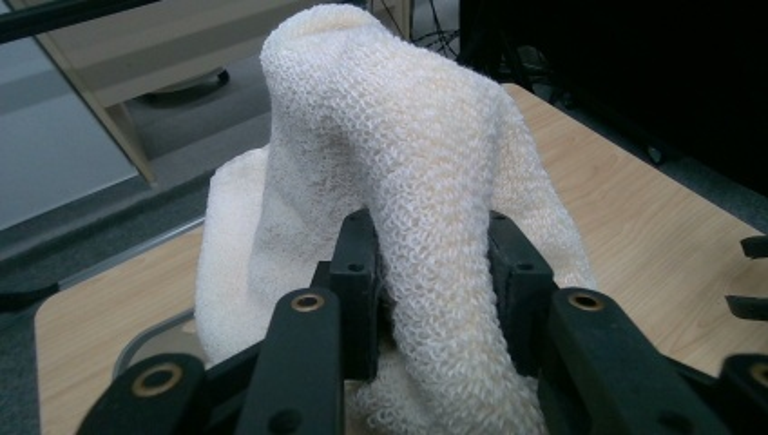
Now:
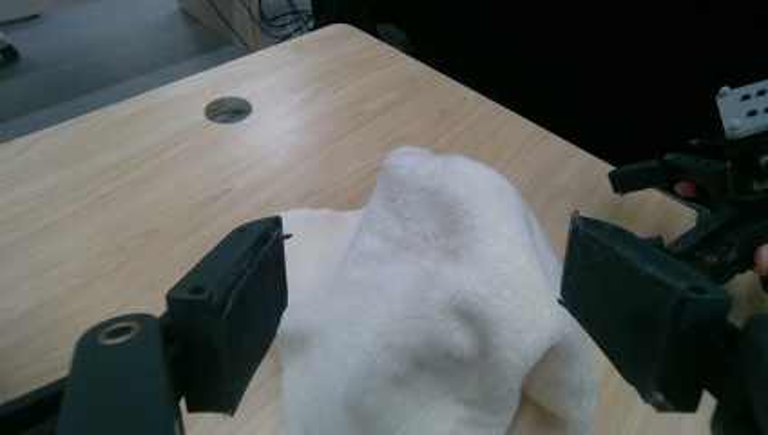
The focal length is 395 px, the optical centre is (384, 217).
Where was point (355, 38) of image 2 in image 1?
[521, 98]
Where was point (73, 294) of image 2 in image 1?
hidden
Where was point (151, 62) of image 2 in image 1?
hidden
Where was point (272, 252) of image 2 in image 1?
on the gripper
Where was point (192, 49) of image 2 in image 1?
hidden
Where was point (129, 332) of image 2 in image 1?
on the gripper
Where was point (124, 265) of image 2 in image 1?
hidden
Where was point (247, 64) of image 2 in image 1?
hidden
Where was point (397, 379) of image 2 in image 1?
hidden
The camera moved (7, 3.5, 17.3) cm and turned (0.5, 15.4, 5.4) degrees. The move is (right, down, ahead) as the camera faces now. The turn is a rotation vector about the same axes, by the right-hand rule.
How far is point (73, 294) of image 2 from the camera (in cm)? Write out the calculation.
Same point in image 1: hidden, so can't triangulate
Depth: about 27.8 cm
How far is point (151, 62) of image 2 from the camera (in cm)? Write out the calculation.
Same point in image 1: hidden, so can't triangulate
Depth: about 150.6 cm
